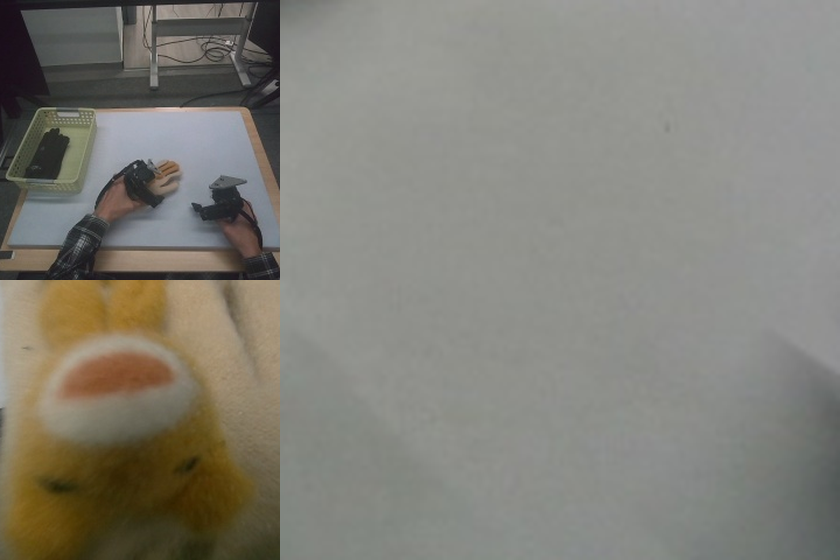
Of the two, point <800, 505> and point <455, 36>, the one nearest the camera is point <800, 505>.
The image puts point <471, 384> at a depth of 10.8 centimeters.
The distance of point <455, 36> from point <421, 486> is about 7.4 centimeters.
In this image, the depth of point <357, 357> is roughly 10.8 centimeters.
Point <584, 452> lies at a distance from point <357, 357> of about 3.2 centimeters.
The distance between the camera and point <584, 452> comes out to 10.6 centimeters.
The camera sees point <323, 191> at a depth of 11.9 centimeters.
